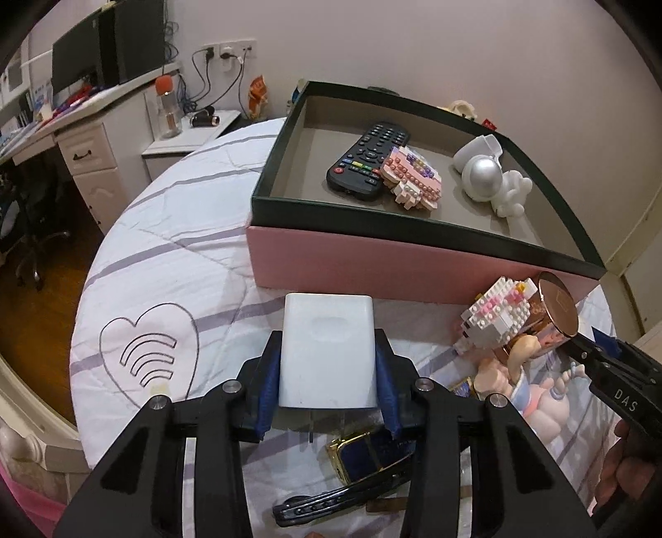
> depth check: pixel (x=377, y=126) vs pixel (x=285, y=286), which is farther
pixel (x=377, y=126)
> Tell me how far into the scene pixel (x=447, y=224) sits, measured from the camera. Use centimeters. Leave out the unit.
10.1
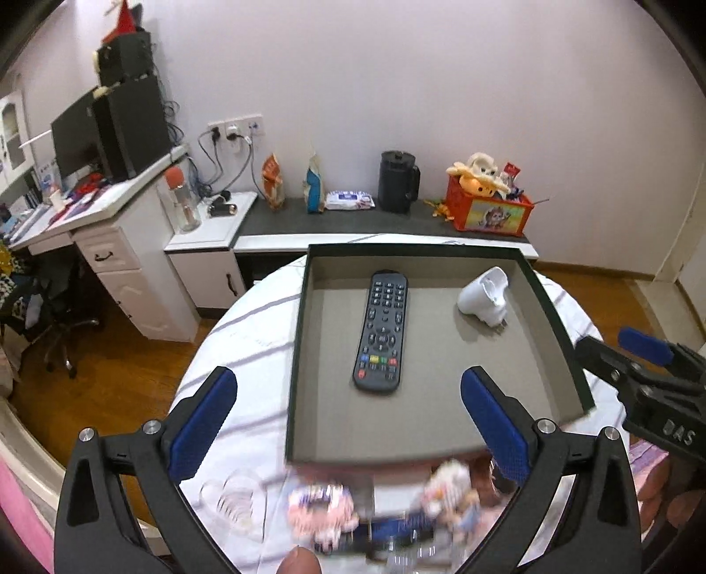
> depth check: pixel (x=156, y=119) vs pixel (x=262, y=298), which is farther
pixel (x=156, y=119)
> Tell me how far into the scene pixel (x=288, y=208) sits, measured from the camera. Use centimeters. Leave out the unit.
106.4
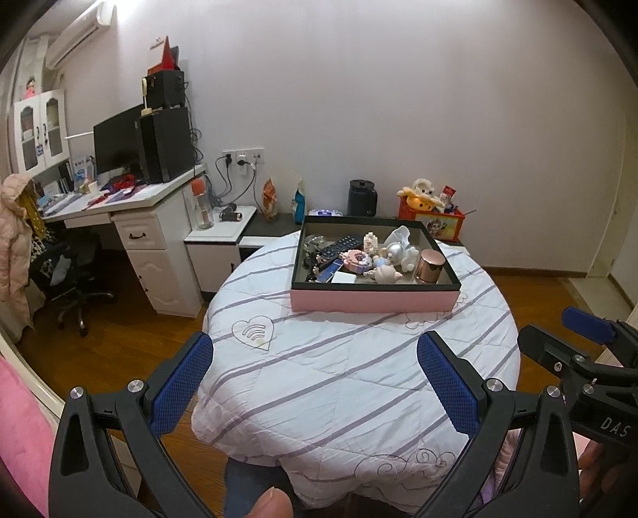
> Tell me how far into the scene pixel (x=390, y=277) sits, measured from the camera. Use centimeters. Leave out the unit.
40.5
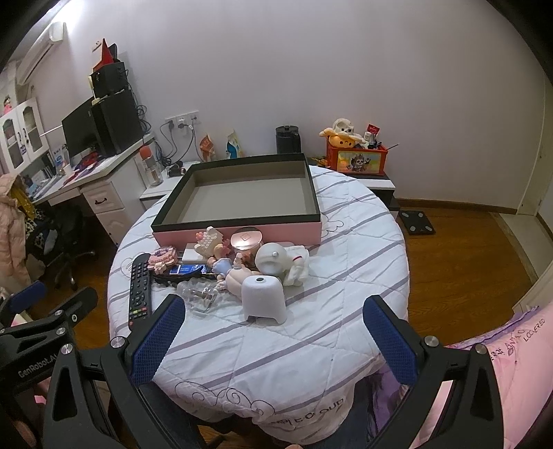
> Tell me how far into the scene pixel (x=240, y=207) sits, measured from the camera. Use centimeters. Leave out the unit.
41.8
